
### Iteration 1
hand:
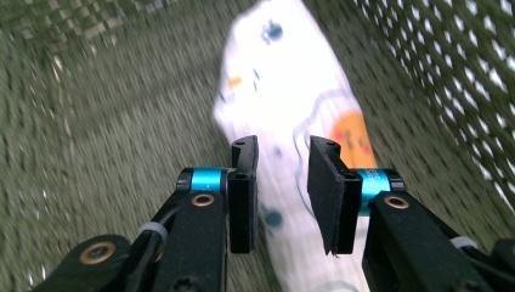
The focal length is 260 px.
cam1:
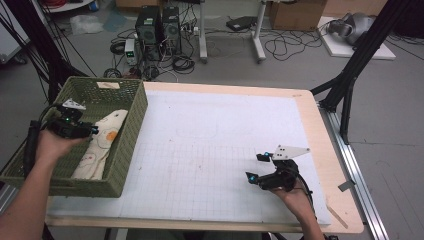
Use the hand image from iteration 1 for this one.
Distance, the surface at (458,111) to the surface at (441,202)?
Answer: Measured in 3D, the distance from the surface at (458,111) to the surface at (441,202) is 5.7 cm.
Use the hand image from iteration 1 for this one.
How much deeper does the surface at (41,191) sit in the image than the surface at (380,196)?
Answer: Relative to the surface at (380,196), the surface at (41,191) is further back by 8.8 cm.

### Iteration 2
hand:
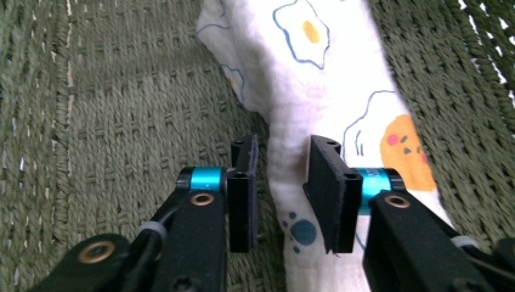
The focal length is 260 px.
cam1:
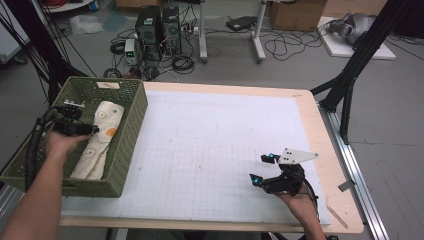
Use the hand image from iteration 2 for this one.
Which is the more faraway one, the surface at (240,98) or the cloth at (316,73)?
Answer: Of the surface at (240,98) and the cloth at (316,73), the more remote from the camera is the surface at (240,98).
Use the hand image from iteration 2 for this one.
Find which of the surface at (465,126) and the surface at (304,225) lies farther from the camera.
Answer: Between the surface at (465,126) and the surface at (304,225), the object deeper in the scene is the surface at (465,126).
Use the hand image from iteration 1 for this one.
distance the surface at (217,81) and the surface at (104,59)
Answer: Going straight from the surface at (217,81) to the surface at (104,59) covers 10.4 cm.
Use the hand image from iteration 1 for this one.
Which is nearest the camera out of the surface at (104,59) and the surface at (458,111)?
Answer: Measured from the camera, the closer of the surface at (104,59) and the surface at (458,111) is the surface at (458,111).
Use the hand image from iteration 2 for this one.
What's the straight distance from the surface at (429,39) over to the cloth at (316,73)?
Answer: distance from the surface at (429,39) to the cloth at (316,73) is roughly 9.7 cm
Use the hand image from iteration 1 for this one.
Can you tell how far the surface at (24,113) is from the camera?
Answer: Looking through the camera, the surface at (24,113) is about 17.5 cm away.
